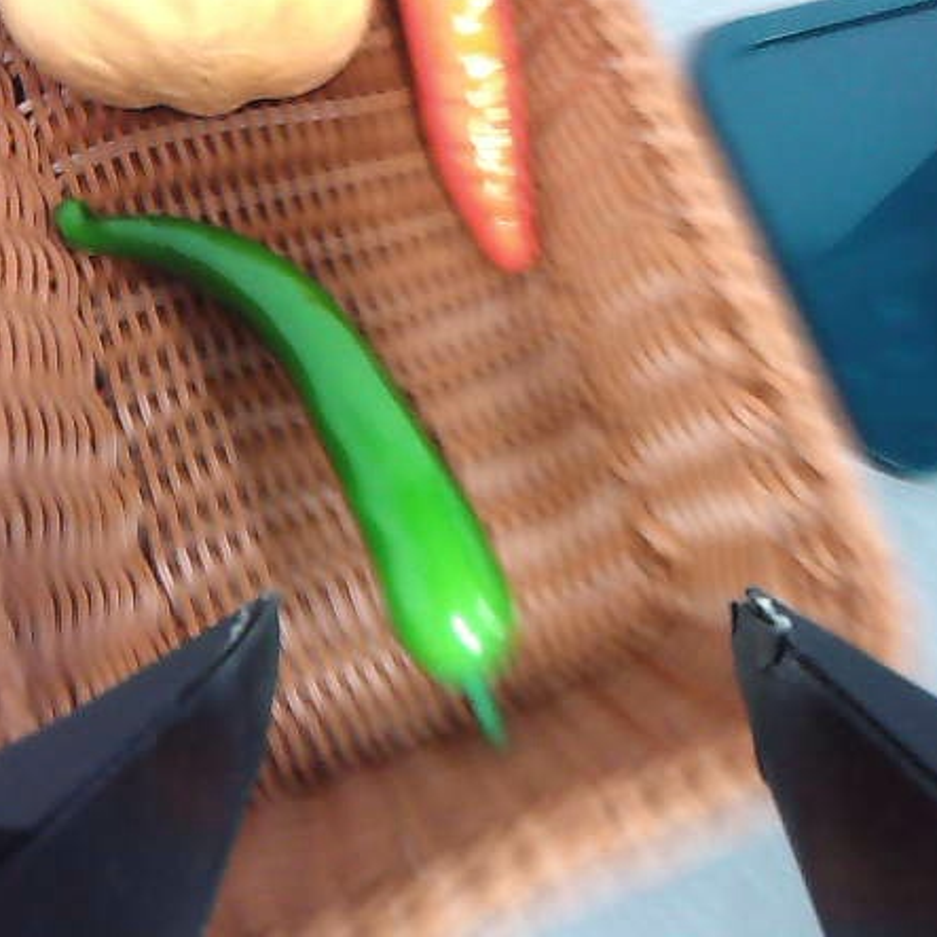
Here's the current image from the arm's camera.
Prompt: How far should the end effector advance along its axis to be level with the wicker basket at (7, 493)? No need to be exact.
Response: 69 millimeters

Prompt: Fingertips to the red-orange carrot at (464, 81): how far? No need to be exact.
Response: 177 millimeters

Prompt: Is the pepper at (373, 430) beyond where the jaws end up after a 40 millimeters advance along their pointing direction?
Response: yes

Prompt: How much lateral travel brings the tool tip in line with the pepper at (373, 430)? No need to be exact.
Response: 33 millimeters left

Prompt: Is the wicker basket at (7, 493) on the gripper's right or left side?
Response: left

